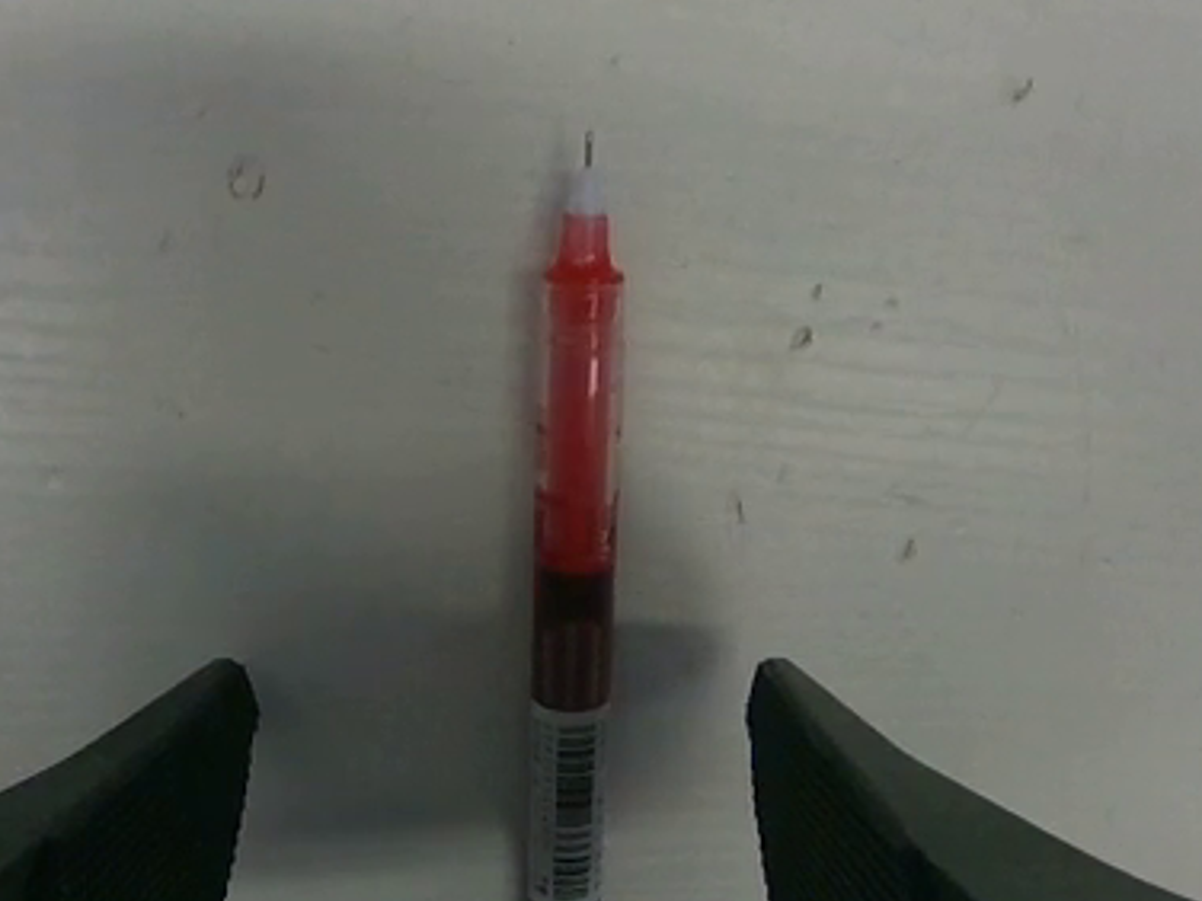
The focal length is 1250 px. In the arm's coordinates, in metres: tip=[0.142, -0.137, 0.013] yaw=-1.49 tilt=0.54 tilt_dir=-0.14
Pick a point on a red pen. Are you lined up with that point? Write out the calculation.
Red pen: pixel (580, 365)
Where the gripper would land: (477, 721)
Error right in the picture ≈ 0.012 m
Error up in the picture ≈ 0.046 m
Picture right, in the arm's axes = (cos(yaw), sin(yaw)) = (cos(-1.49), sin(-1.49)) = (0.081, -0.997)
Picture up, in the arm's axes = (-sin(yaw), cos(yaw)) = (0.997, 0.081)
Move = error right * picture right + error up * picture up = 0.012 * (0.081, -0.997) + 0.046 * (0.997, 0.081) = (0.047, -0.008) m
New position = tip + move = (0.142, -0.137) + (0.047, -0.008) = (0.189, -0.145) m
Length of the move = sqrt(0.047^2 + (-0.008)^2) = 0.048 m
Lined up (within 0.02 m)? 0.048 >= 0.02, so no
